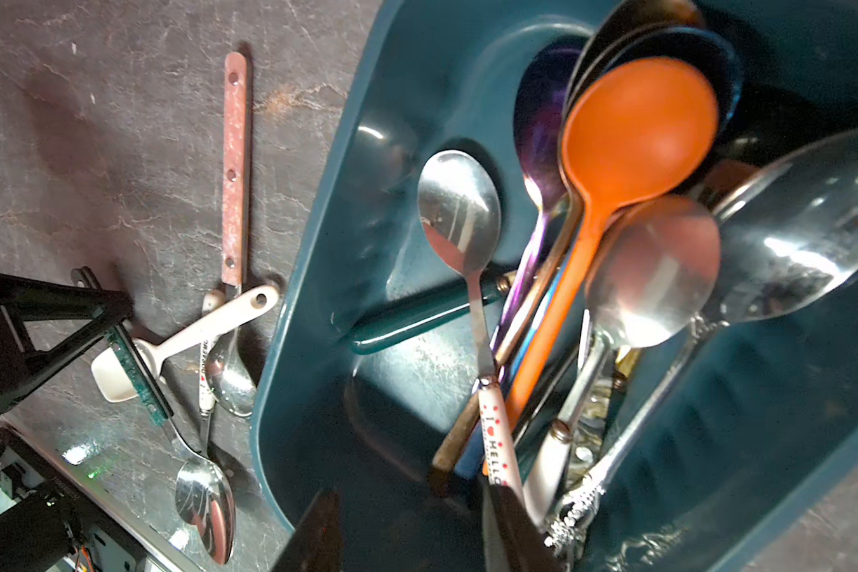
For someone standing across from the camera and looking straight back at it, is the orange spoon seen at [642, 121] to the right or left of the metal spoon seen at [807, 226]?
right

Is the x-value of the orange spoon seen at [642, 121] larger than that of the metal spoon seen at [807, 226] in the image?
no

